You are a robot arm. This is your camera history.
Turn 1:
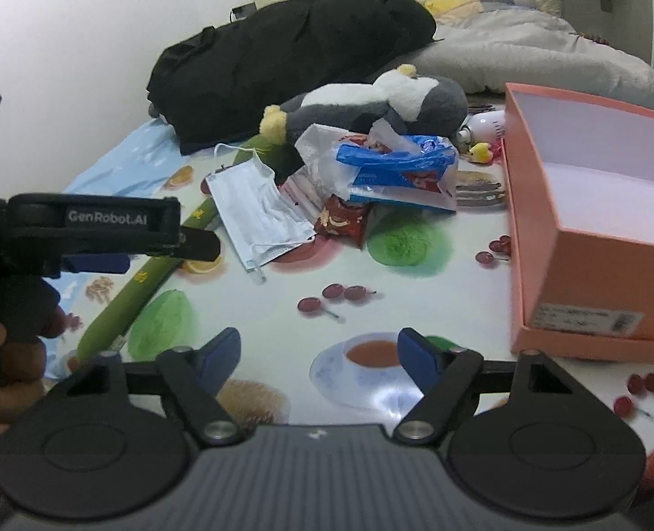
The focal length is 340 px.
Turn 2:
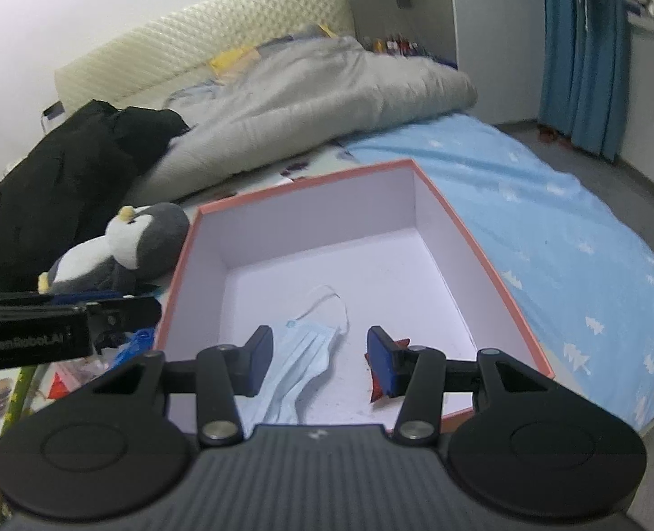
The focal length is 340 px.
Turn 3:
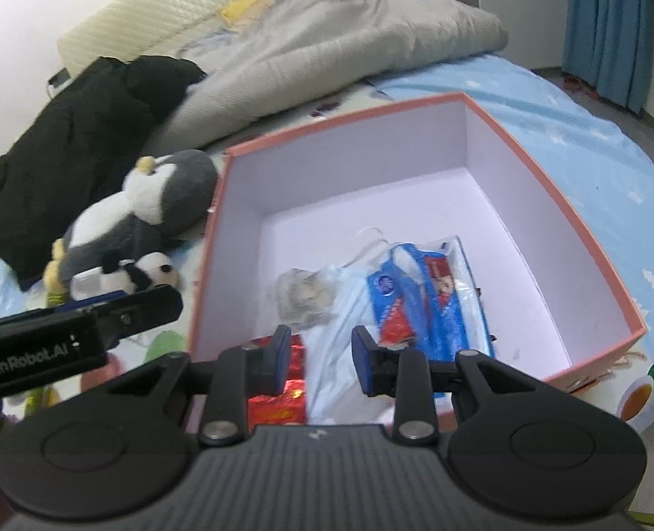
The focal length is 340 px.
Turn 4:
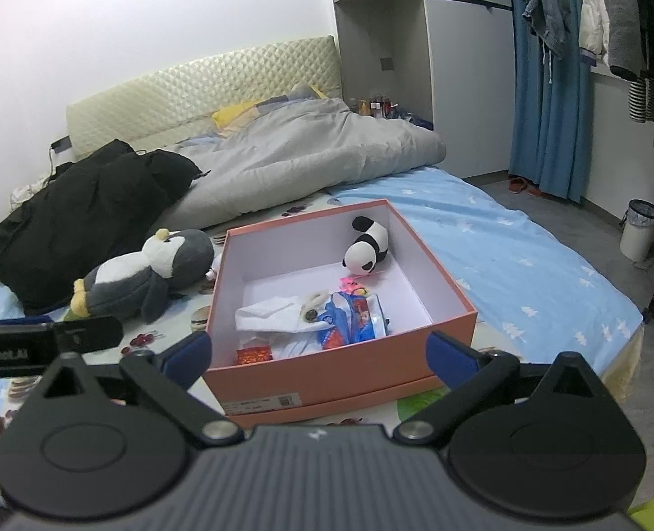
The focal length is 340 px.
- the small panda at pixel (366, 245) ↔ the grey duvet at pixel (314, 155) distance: 425 millimetres
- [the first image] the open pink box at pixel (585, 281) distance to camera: 164 millimetres
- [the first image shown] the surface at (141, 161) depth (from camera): 692 millimetres
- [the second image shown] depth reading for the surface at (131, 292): 474 millimetres
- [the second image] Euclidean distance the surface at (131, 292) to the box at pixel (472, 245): 490 millimetres
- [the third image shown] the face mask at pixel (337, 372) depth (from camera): 297 millimetres
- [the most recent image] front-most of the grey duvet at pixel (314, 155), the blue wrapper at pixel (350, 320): the blue wrapper
